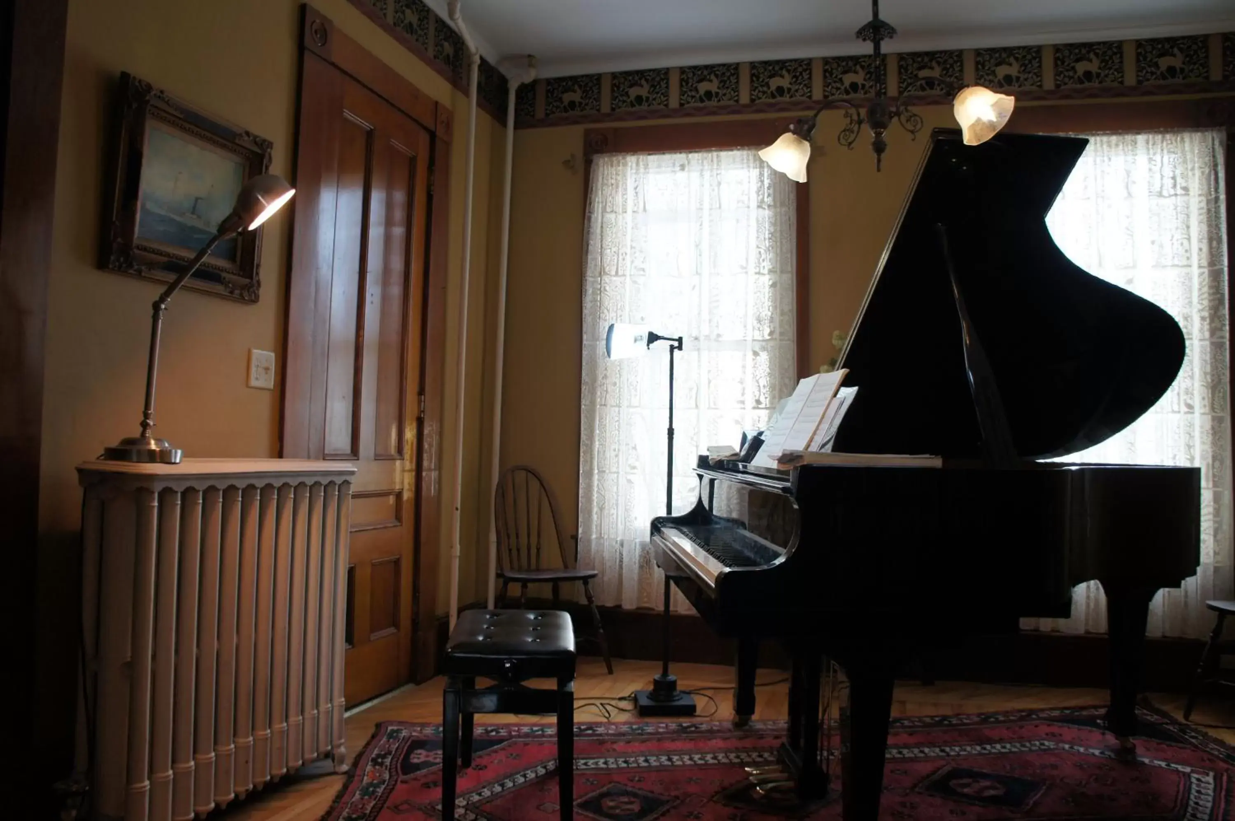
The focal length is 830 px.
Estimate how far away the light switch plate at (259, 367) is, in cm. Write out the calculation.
Endpoints: (261, 350), (261, 389)
Real span ≈ 12.7 cm
Span in the image = 389 − 350 = 39 px
Depth = focal length × real span ÷ span in the image = 830 × 12.7 ÷ 39 = 270.3 cm
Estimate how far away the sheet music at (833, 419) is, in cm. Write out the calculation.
Endpoints: (848, 387), (818, 452)
Real span ≈ 17.3 cm
Span in the image = √((848 − 818)² + (452 − 387)²) = 72 px
Depth = focal length × real span ÷ span in the image = 830 × 17.3 ÷ 72 = 199.4 cm
